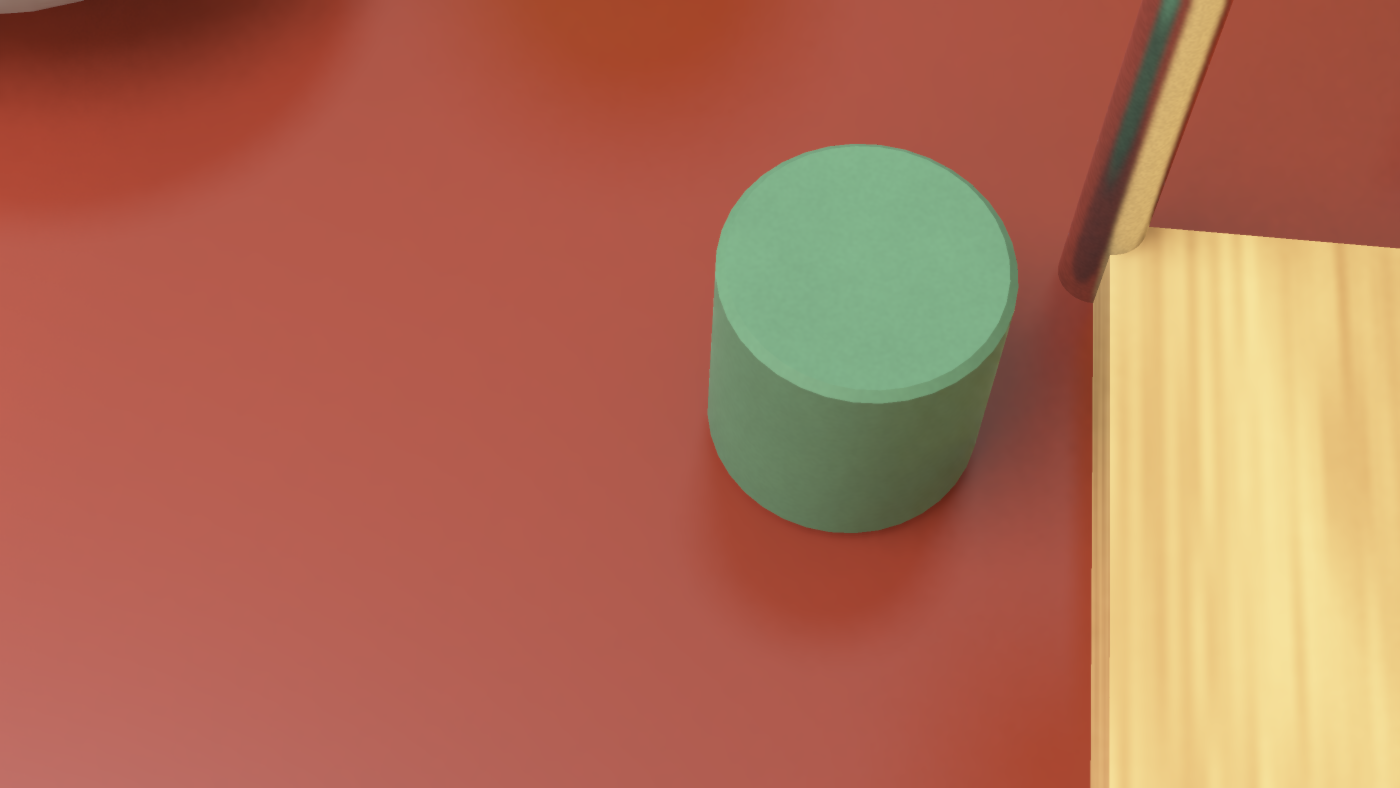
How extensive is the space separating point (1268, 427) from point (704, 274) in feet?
0.274

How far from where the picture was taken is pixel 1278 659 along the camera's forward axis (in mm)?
287

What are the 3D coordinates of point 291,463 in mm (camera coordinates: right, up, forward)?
(-57, -10, 312)

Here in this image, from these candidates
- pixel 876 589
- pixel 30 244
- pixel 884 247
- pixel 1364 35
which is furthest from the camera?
pixel 1364 35

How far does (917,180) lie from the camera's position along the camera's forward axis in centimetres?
28.8

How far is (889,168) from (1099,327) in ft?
0.160

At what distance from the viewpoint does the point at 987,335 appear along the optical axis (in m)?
0.277

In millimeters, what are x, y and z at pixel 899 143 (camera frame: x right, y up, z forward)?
(30, 38, 339)

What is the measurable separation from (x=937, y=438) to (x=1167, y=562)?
0.035m

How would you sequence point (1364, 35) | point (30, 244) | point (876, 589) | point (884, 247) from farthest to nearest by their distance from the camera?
point (1364, 35), point (30, 244), point (876, 589), point (884, 247)

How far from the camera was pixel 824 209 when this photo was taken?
28.5 centimetres

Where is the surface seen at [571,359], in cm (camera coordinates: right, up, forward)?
(-1.8, 0.5, 32.0)

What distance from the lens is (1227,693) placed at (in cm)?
28.4

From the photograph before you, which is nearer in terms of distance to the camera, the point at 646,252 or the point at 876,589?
the point at 876,589

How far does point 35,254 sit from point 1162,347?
163 mm

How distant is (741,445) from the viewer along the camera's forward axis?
30.0cm

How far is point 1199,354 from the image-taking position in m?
0.308

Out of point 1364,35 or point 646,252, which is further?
point 1364,35

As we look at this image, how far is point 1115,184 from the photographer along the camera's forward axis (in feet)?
0.986

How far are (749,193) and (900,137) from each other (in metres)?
0.060

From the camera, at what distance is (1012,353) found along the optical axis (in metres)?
0.323

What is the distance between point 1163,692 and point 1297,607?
2.2 cm
